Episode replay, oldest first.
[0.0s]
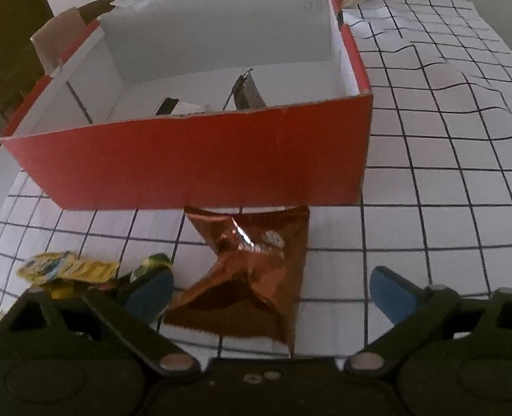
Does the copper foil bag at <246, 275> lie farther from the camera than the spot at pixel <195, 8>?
no

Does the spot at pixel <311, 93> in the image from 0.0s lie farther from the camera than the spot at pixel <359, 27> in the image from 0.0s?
no

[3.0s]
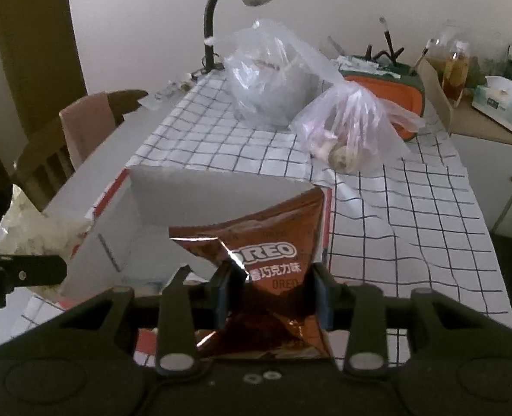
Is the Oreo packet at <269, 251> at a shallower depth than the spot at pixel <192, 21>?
yes

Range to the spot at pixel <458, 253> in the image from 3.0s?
around 42.0 centimeters

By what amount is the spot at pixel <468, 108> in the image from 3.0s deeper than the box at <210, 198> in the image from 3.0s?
around 29.6 centimeters

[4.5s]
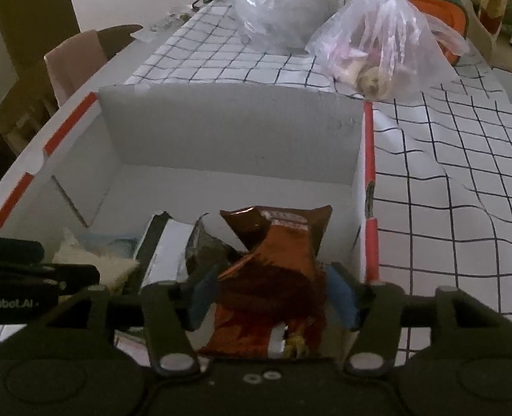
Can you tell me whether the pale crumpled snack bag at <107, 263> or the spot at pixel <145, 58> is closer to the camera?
the pale crumpled snack bag at <107, 263>

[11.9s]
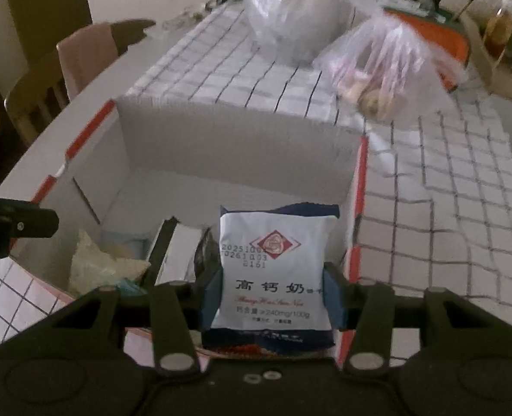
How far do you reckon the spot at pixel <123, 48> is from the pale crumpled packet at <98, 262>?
around 68.3 centimeters

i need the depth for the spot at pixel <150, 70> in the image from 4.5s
around 52.1 centimeters

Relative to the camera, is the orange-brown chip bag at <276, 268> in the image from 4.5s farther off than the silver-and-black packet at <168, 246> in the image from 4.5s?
no

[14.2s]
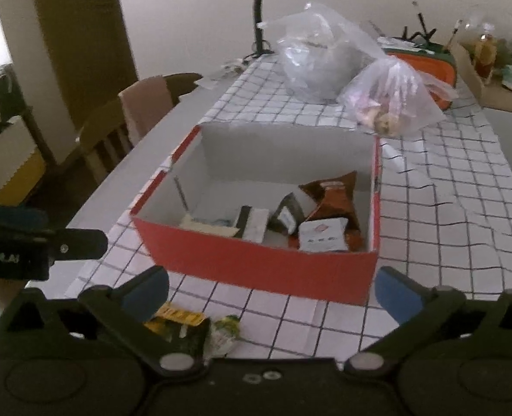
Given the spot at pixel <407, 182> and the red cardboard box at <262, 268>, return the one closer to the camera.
the red cardboard box at <262, 268>

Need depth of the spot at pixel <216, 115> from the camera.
around 73.0 centimeters

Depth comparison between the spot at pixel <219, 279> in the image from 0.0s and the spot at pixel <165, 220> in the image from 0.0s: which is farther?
the spot at pixel <165, 220> in the image from 0.0s

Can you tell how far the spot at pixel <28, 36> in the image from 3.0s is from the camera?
around 162.1 centimeters

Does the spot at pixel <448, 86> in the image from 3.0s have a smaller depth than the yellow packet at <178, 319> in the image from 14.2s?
no

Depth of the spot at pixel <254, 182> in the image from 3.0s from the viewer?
around 39.9 centimeters

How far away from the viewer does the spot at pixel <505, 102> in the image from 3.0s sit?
around 62.7 centimeters

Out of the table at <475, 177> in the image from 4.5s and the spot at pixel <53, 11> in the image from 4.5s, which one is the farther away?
the spot at pixel <53, 11> in the image from 4.5s

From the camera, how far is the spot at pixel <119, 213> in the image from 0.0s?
around 27.3 centimeters

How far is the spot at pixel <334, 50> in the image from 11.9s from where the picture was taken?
around 46.2 centimeters

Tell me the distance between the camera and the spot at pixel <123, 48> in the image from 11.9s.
around 72.0 centimeters

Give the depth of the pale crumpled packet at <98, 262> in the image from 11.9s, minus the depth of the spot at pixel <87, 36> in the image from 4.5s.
-36.6 centimeters

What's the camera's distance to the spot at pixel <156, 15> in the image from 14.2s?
around 106.9 centimeters

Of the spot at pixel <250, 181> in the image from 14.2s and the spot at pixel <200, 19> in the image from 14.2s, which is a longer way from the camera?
the spot at pixel <200, 19> in the image from 14.2s

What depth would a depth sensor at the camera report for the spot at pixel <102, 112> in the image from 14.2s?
around 82.0 centimeters

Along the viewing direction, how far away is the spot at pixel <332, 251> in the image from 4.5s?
around 28.2 centimeters

